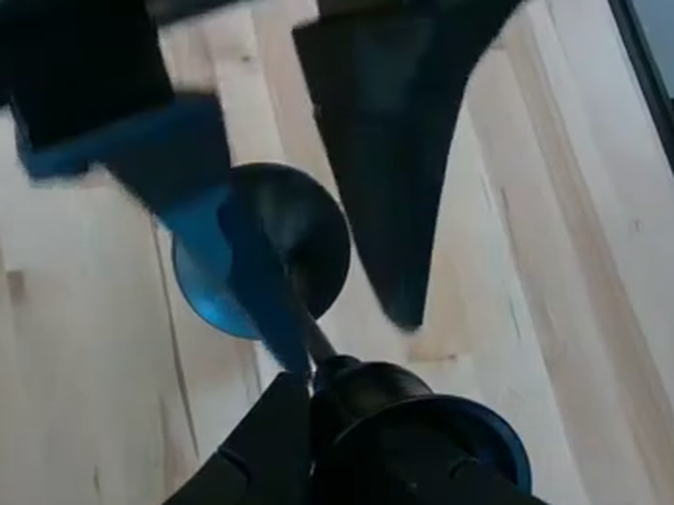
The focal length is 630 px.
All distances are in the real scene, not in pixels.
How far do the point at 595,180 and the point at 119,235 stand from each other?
0.322 meters

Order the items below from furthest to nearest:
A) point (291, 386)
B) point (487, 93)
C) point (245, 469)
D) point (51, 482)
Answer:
1. point (487, 93)
2. point (51, 482)
3. point (291, 386)
4. point (245, 469)

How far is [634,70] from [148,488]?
1.465ft

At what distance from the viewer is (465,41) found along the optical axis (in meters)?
0.123

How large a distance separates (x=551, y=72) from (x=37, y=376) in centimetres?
40.1

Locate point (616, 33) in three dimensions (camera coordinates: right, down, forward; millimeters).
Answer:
(206, -162, 501)

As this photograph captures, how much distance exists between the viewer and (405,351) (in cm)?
38.5

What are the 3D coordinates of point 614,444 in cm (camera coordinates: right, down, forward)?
(17.1, 12.0, 40.2)

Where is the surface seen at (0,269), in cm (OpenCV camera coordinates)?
(-19.2, 1.0, 33.8)

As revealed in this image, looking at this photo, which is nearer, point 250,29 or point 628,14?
point 250,29

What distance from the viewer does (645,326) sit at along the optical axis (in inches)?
17.02

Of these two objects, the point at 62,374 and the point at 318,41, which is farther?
the point at 62,374

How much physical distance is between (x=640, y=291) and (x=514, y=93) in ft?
0.522

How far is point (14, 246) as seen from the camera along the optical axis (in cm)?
34.4

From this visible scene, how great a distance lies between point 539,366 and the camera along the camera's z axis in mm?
405

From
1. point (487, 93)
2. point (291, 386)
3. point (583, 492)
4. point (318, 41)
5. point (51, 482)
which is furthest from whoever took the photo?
point (487, 93)

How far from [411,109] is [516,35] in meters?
0.391

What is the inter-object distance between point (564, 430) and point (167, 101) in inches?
14.46

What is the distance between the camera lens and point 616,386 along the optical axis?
414 mm

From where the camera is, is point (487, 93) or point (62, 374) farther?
point (487, 93)

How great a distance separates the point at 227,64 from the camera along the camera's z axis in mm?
414

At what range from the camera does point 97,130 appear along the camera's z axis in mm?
95

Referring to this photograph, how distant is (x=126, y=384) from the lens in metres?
0.338
